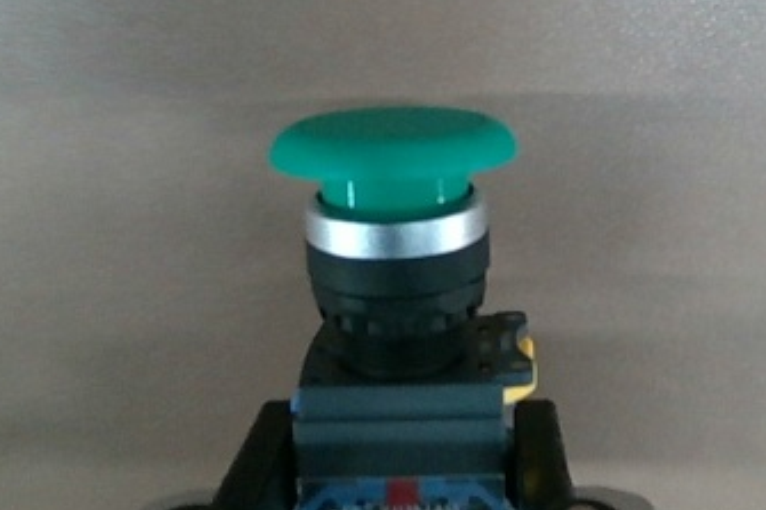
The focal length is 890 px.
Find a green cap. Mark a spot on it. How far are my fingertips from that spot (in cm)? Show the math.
Where the fingertips would meet: at (406, 447), depth: about 16.4 cm
Green cap: at (380, 161), depth: about 13.1 cm
Forward = object depth - fingertip depth = 13.1 - 16.4 = -3.3 cm
Right of the fingertips: about -0.2 cm
Down from the fingertips: about -5.4 cm
Total distance = sqrt(forward^2 + right^2 + down^2) = sqrt((-3.3)^2 + (-0.2)^2 + (-5.4)^2) = 6.3 cm
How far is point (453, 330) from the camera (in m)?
0.138
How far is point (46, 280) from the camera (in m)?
0.186
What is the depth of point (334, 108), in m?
0.176
